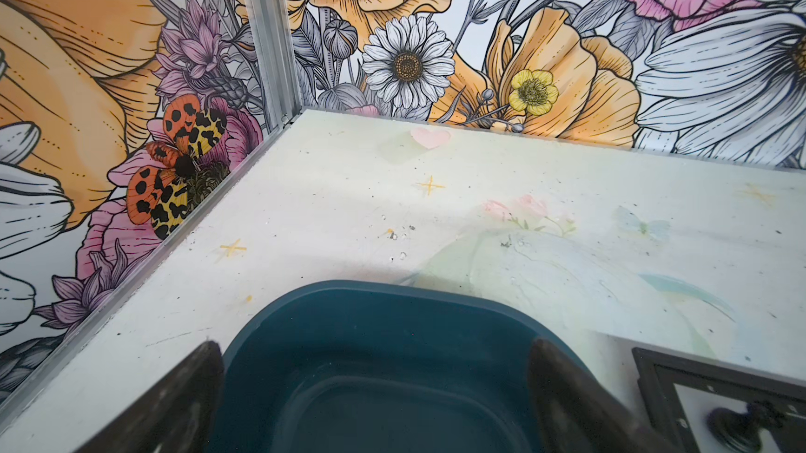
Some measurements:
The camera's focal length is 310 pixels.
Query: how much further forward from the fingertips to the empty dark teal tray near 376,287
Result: Still 0.062 m.
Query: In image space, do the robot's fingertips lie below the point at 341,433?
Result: No.
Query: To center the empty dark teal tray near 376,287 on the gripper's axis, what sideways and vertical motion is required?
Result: The gripper should go 0.001 m to the right and 0.032 m down.
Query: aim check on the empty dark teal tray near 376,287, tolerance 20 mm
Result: No
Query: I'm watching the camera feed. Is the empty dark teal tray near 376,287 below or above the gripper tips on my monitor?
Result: The empty dark teal tray near 376,287 appears above the gripper tips in the photo.
